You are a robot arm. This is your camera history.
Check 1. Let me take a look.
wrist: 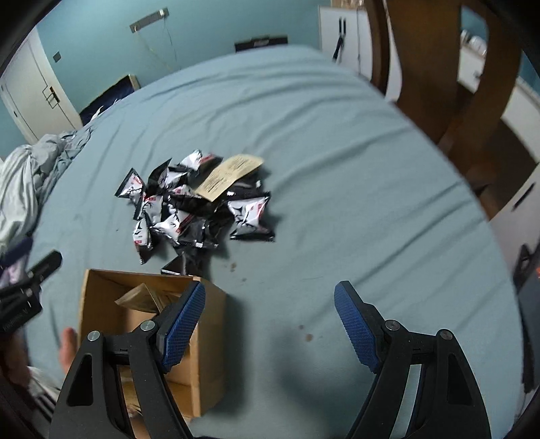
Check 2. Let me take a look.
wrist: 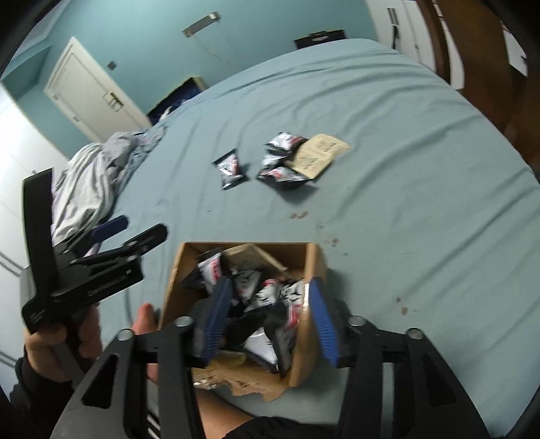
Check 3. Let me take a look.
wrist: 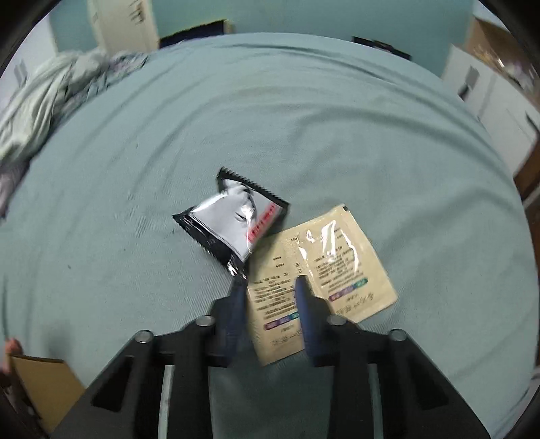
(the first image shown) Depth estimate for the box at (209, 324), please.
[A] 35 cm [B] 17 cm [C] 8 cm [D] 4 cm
B
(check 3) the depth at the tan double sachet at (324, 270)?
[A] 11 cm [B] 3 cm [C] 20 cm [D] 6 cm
A
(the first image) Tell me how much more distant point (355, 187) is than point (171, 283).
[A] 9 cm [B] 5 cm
A
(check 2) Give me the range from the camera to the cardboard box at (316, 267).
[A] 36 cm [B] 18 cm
B
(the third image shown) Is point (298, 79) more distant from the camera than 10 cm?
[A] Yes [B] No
A
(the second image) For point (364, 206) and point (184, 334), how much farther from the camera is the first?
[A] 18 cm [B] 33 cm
A
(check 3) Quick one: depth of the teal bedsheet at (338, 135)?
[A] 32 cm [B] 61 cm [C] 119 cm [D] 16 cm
D
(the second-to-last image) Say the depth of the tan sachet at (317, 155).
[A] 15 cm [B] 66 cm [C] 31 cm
C
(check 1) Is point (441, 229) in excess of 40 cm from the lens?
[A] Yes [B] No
B
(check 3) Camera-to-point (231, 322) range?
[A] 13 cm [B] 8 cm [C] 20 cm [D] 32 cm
B
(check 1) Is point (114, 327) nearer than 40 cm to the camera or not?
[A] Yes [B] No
A
